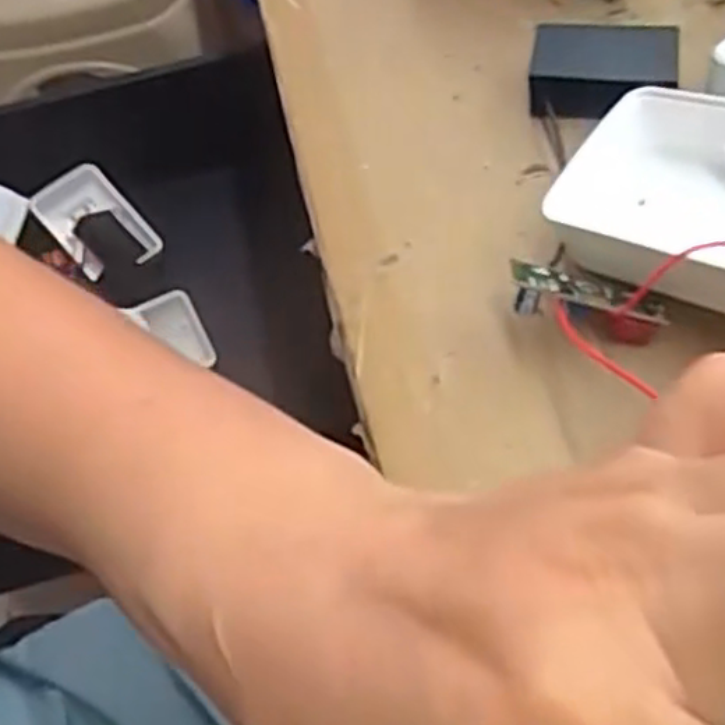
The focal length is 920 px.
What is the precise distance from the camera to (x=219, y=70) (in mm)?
681

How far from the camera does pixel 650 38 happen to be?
0.29m

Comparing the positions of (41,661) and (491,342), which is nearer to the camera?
(491,342)

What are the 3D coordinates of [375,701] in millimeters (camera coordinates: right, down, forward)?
(2, 48, 135)

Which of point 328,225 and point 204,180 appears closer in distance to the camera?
point 328,225

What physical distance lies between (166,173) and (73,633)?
16.50 inches

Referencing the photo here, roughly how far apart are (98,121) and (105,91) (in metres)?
0.03

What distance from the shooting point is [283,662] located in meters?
0.15

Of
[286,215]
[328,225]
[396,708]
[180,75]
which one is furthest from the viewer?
[286,215]

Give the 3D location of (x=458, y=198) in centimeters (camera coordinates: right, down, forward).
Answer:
(3.0, -5.2, 28.6)

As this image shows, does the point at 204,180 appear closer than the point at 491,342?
No

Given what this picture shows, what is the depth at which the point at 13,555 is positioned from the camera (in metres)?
0.51

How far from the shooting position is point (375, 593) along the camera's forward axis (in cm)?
14.7

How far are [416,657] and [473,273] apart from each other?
0.15m

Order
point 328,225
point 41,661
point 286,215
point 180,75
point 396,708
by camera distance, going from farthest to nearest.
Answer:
1. point 286,215
2. point 180,75
3. point 41,661
4. point 328,225
5. point 396,708

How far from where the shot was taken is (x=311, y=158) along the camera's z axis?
0.31m

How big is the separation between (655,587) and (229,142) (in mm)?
652

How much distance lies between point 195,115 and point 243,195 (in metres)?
0.08

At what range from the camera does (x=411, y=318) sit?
0.871 ft

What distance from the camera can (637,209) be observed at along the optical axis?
0.26m

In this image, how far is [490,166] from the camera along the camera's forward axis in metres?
0.29

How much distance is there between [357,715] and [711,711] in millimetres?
49

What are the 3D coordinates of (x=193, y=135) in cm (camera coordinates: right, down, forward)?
(-13.0, -17.7, 72.4)
